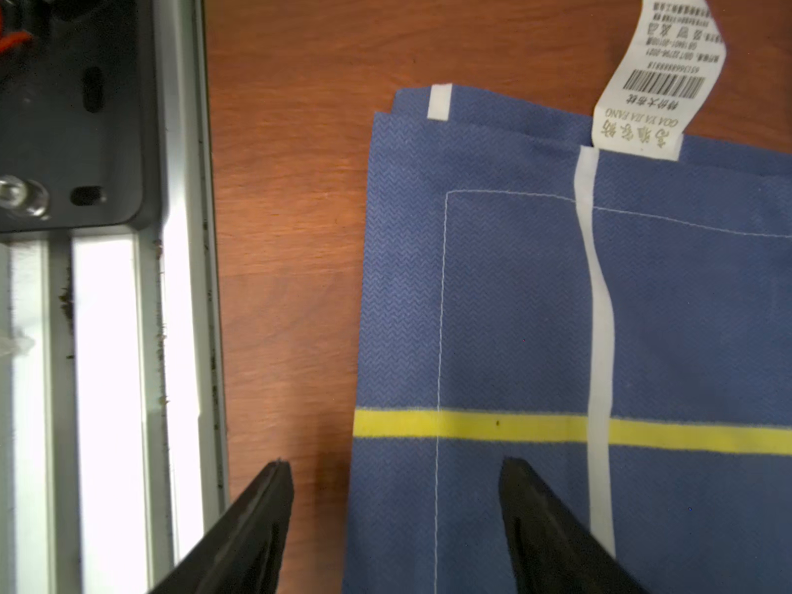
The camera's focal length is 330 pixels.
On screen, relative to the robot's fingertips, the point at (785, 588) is lower.
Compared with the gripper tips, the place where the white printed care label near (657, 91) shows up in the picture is higher.
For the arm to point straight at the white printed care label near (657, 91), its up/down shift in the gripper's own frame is 9.7 centimeters up.
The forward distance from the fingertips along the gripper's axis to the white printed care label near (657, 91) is 9.7 centimeters.
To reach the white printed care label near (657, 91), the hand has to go right.
